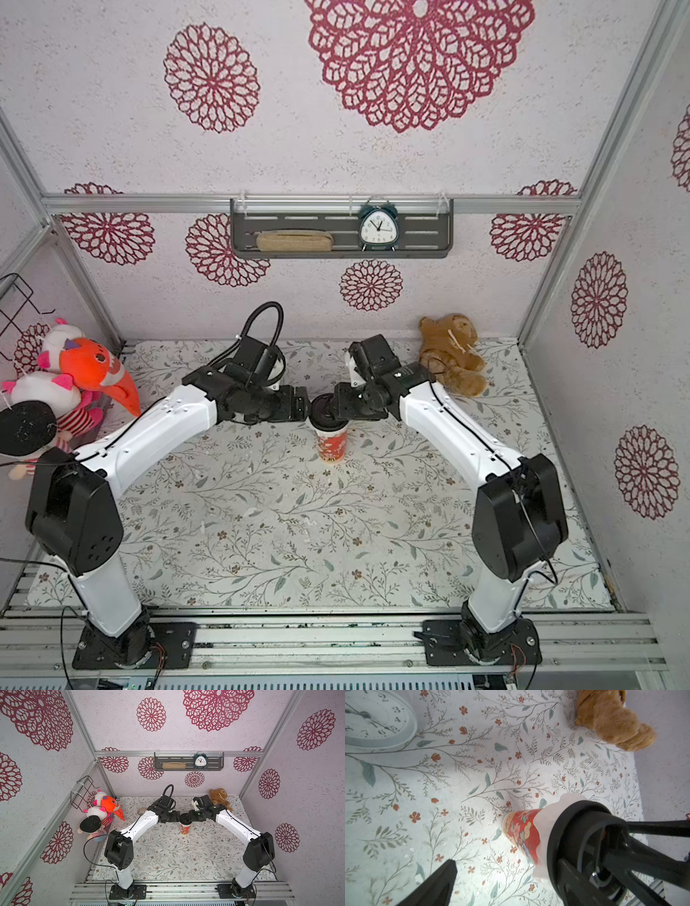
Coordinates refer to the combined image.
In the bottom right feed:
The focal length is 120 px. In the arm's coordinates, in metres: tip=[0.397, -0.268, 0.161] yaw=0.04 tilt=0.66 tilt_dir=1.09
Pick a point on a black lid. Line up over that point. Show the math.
Black lid: pixel (578, 839)
Where the gripper would land: (481, 831)
Offset right in the picture ≈ 0.042 m
Offset up in the picture ≈ 0.020 m (measured parallel to the ground, though from here the point appears below the landing spot)
Picture right, in the arm's axes = (cos(yaw), sin(yaw)) = (cos(0.04), sin(0.04)) = (0.999, 0.040)
Picture up, in the arm's axes = (-sin(yaw), cos(yaw)) = (-0.040, 0.999)
Move = offset right · picture right + offset up · picture up = 0.042 · (0.999, 0.040) + 0.020 · (-0.040, 0.999) = (0.041, 0.022) m
New position = tip + move = (0.397, -0.268) + (0.041, 0.022) = (0.438, -0.246) m
Distance to move = √(0.041² + 0.022²) = 0.047 m
Already lined up (within 0.02 m)? 0.047 ≥ 0.02, so no
